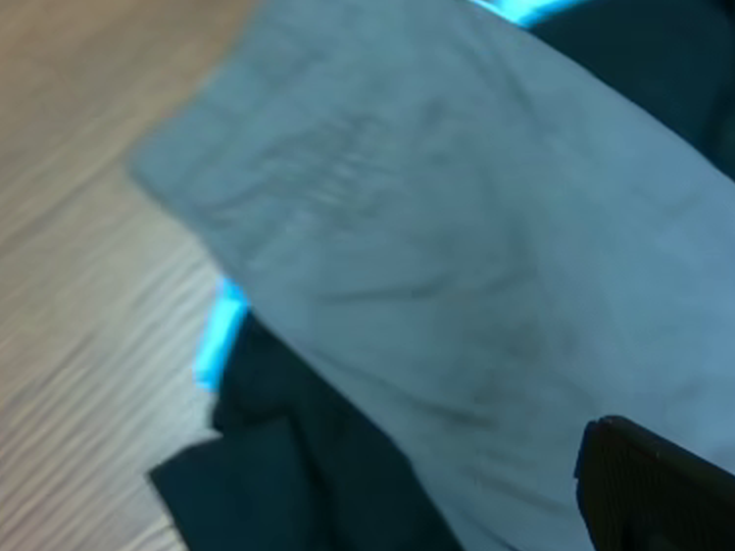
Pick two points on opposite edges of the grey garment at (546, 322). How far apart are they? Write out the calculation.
Real size ≈ 25.8 cm
Edges: (422, 481), (686, 145)
Apparent size = √((686 - 422)² + (481 - 145)²) = 427 px
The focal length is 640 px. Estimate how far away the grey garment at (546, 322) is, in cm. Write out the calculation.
Depth = focal length × real size / apparent size = 640 × 25.8 / 427 = 38.7 cm
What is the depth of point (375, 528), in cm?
37.5
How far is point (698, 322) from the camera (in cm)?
38.0
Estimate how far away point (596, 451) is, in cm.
9.1
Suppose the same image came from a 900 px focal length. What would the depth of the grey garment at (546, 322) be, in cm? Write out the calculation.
Depth = focal length × real size / apparent size = 900 × 25.8 / 427 = 54.4 cm
